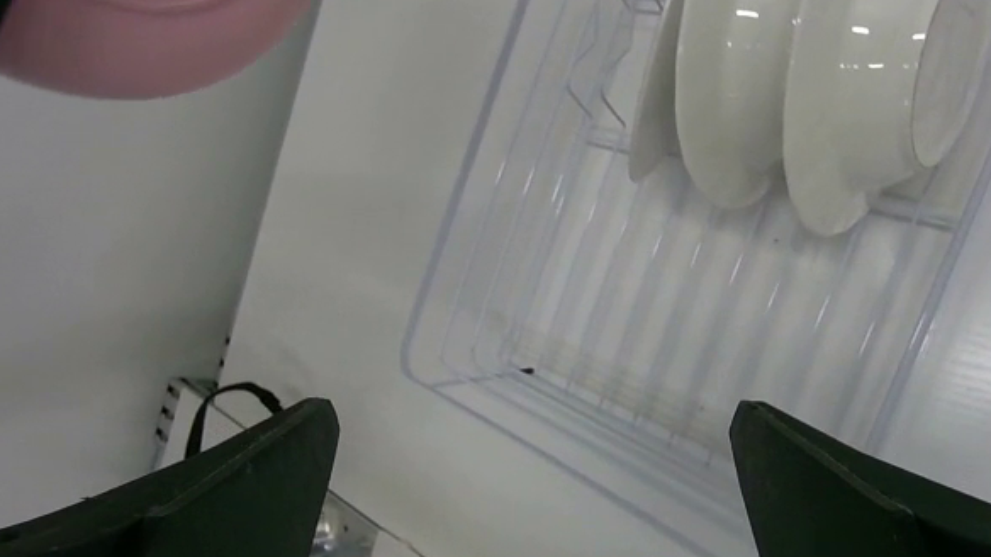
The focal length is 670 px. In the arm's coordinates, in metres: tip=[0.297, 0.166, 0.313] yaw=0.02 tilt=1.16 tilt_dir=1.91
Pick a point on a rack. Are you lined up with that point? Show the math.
Rack: pixel (477, 245)
Going straight down, the gripper lands at: (840, 437)
Gap right in the picture ~ -0.280 m
Gap up in the picture ~ 0.173 m
Picture right, in the arm's axes = (cos(yaw), sin(yaw)) = (cos(0.02), sin(0.02)) = (1.000, 0.020)
Picture up, in the arm's axes = (-sin(yaw), cos(yaw)) = (-0.020, 1.000)
Move = gap right * picture right + gap up * picture up = -0.280 * (1.000, 0.020) + 0.173 * (-0.020, 1.000) = (-0.283, 0.167) m
New position = tip + move = (0.297, 0.166) + (-0.283, 0.167) = (0.014, 0.333) m
Distance to move = sqrt((-0.283)**2 + 0.167**2) = 0.329 m
Lined up (within 0.02 m)? 0.329 >= 0.02, so no
